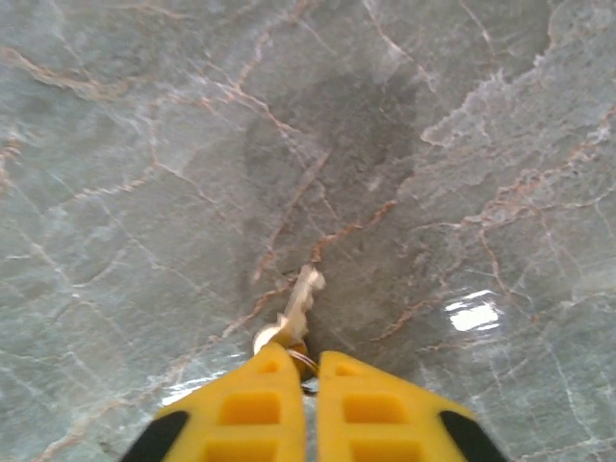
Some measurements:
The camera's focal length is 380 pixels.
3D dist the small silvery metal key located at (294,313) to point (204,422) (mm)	35
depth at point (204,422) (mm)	62
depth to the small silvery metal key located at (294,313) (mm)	92
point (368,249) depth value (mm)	88
